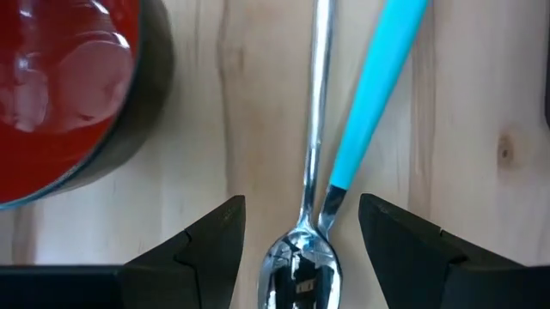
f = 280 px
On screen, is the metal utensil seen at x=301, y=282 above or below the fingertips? Below
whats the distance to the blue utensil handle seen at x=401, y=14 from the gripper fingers About 0.100 meters
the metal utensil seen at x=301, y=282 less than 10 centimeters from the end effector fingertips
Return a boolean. True
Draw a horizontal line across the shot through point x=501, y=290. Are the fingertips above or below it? Above
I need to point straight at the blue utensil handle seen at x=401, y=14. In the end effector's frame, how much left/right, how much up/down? Right: 0.048 meters, then up: 0.074 meters
